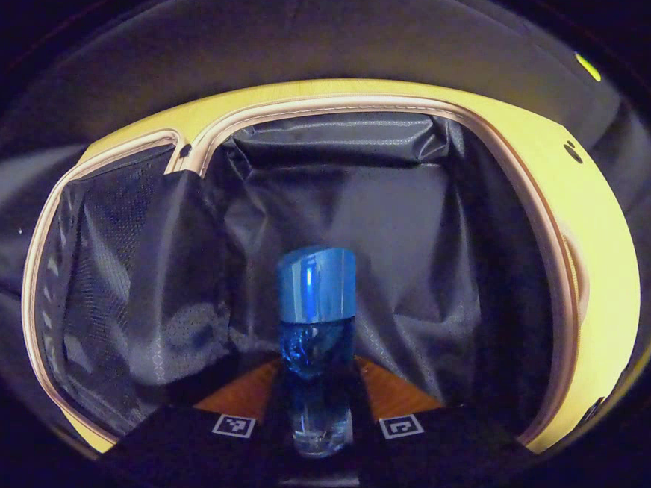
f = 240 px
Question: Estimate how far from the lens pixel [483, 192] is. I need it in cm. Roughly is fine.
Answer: The estimated depth of pixel [483, 192] from the camera is 15 centimetres.

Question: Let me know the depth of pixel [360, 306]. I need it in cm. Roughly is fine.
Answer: Relative to the camera, pixel [360, 306] sits at a depth of 16 centimetres.

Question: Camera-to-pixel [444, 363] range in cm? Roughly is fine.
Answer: The depth of pixel [444, 363] is 14 centimetres.

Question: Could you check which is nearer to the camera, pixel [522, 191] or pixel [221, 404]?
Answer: Of pixel [221, 404] and pixel [522, 191], the one nearer the lens is pixel [221, 404].

